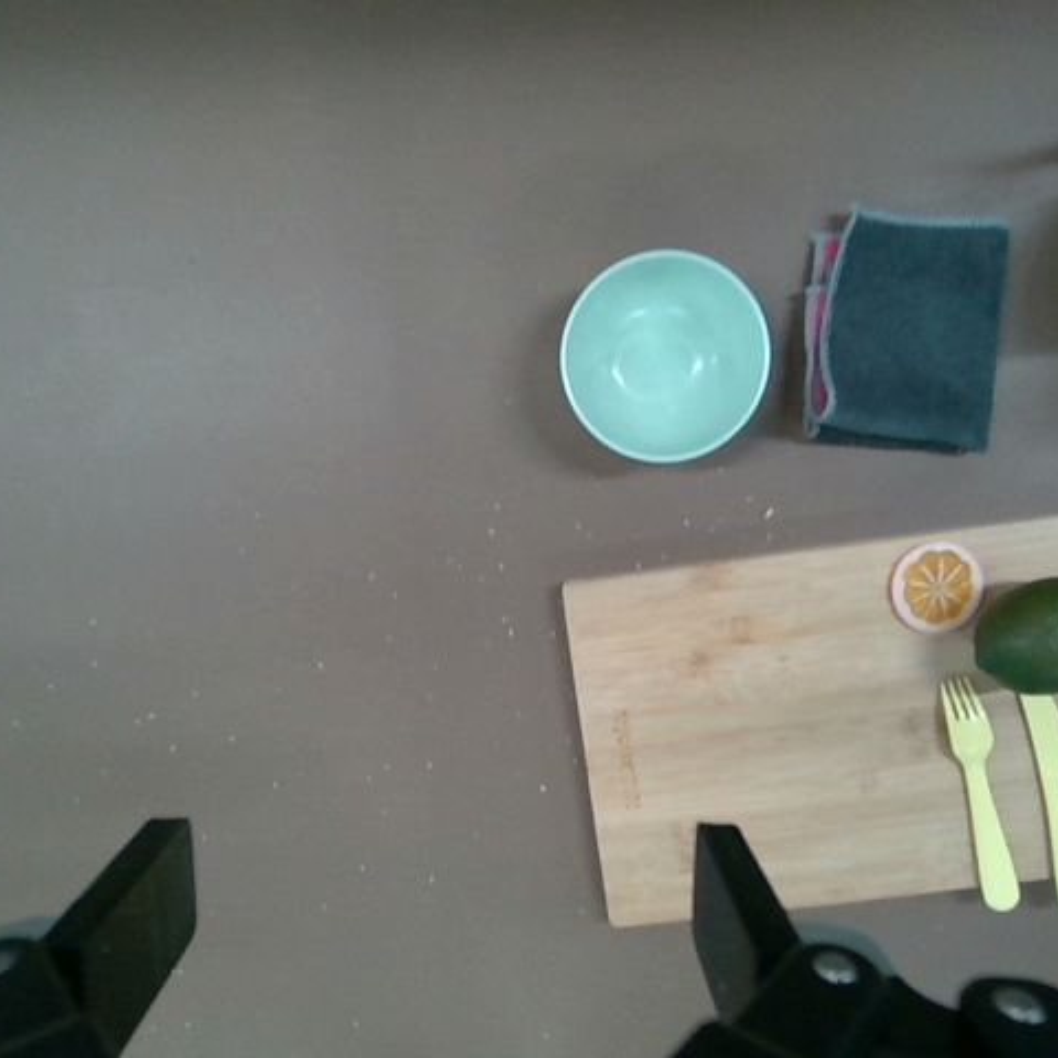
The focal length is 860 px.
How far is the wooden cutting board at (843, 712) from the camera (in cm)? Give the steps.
Real size ≈ 23.5 cm
Edges: (822, 550), (867, 898)
Apparent size = sqrt((867 - 822)^2 + (898 - 550)^2) = 351 px
Depth = focal length * real size / apparent size = 860 * 23.5 / 351 = 57.6 cm
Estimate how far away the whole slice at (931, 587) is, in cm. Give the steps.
Real size ≈ 5.7 cm
Edges: (889, 587), (981, 587)
Apparent size = 981 - 889 = 92 px
Depth = focal length * real size / apparent size = 860 * 5.7 / 92 = 53.3 cm
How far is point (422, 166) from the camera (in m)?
0.54
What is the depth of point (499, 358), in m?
0.55
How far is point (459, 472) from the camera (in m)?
0.56
